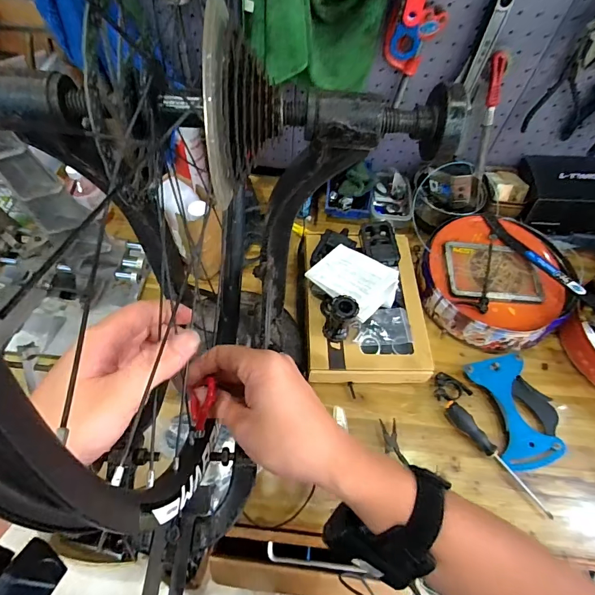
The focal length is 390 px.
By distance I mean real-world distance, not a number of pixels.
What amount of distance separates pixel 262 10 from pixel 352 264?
1.471ft

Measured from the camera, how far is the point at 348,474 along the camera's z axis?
0.842ft

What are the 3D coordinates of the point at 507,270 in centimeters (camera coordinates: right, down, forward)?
(42.7, -5.5, 79.6)

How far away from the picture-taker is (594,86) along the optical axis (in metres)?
0.729

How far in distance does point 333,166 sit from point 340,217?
23.27 inches

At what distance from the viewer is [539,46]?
2.274 ft

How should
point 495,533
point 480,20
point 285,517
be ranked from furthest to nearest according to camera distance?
point 480,20 > point 285,517 > point 495,533

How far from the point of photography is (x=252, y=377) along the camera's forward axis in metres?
0.282

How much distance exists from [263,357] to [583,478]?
27.63 inches

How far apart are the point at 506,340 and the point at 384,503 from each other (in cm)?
58.3

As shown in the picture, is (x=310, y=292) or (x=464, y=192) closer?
(x=310, y=292)

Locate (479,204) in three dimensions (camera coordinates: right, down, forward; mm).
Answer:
(403, -206, 864)

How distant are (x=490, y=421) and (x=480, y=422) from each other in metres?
0.018

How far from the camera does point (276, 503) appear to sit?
61.3 centimetres

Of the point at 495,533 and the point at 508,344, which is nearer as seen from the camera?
the point at 495,533

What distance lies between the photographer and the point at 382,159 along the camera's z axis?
946 mm

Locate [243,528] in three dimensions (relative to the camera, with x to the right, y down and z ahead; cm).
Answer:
(-8.6, 36.9, 62.4)

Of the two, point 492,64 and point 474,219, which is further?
point 474,219

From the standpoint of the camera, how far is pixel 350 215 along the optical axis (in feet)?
2.980

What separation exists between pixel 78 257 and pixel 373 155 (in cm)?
67.5

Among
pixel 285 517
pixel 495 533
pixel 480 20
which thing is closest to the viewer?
pixel 495 533

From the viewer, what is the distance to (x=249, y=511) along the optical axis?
606mm

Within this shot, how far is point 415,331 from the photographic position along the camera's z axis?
73.2 centimetres
